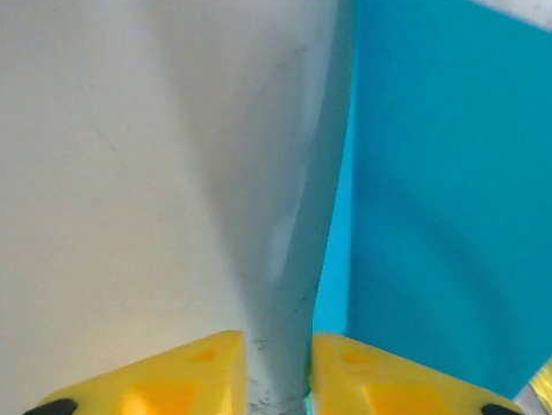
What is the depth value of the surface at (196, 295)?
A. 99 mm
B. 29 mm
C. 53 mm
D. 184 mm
A
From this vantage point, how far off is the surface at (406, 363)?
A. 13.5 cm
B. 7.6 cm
B
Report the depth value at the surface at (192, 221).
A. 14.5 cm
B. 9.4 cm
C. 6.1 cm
B
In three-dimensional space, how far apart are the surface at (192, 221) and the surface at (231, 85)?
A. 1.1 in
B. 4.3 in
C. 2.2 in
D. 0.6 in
A
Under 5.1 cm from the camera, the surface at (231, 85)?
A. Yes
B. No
B
